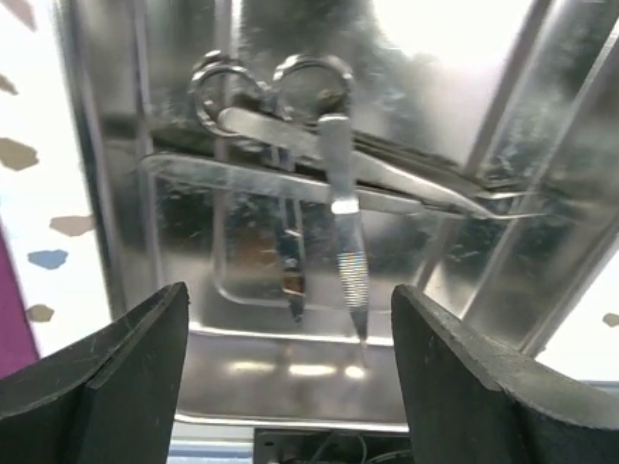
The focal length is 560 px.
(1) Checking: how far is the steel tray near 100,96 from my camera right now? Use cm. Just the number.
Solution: 13.6
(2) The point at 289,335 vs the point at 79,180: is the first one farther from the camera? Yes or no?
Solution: yes
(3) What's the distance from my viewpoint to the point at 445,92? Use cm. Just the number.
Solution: 18.2
